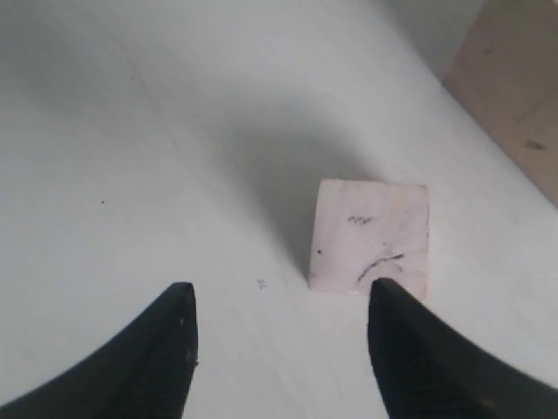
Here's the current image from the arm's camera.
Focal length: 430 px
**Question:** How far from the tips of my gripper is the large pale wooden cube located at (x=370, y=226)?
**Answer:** About 5.1 centimetres.

